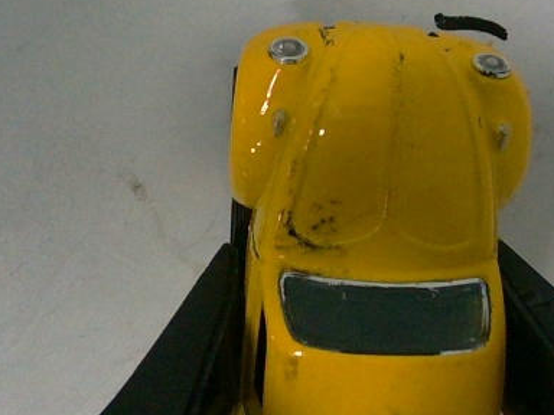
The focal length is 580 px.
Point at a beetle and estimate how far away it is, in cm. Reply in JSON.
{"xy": [381, 137], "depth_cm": 7.7}
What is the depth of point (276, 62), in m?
0.081
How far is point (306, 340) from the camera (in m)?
0.070
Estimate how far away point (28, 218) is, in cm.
10.4
